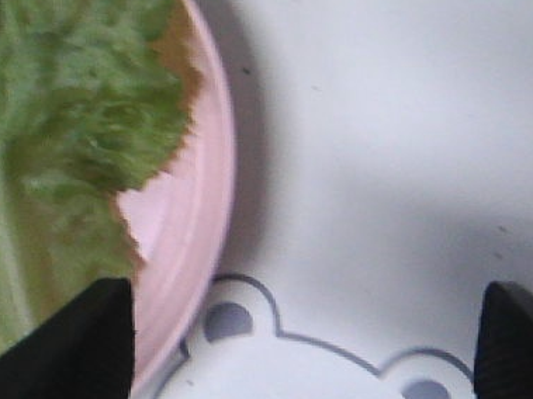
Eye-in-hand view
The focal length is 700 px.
### What's the approach-axis offset to the round pink plate @ (191, 195) from the fingertips (inches)?
Something like 4.6 inches.

### Range to the cream tray @ (466, 54) (inches)?
Estimated at 8.9 inches.

### The round pink plate @ (191, 195) sits on which side of the fingers, left or right?
Left, that's it.

### If you want to line up with the cream tray @ (466, 54), is it a left or a right move?
Right!

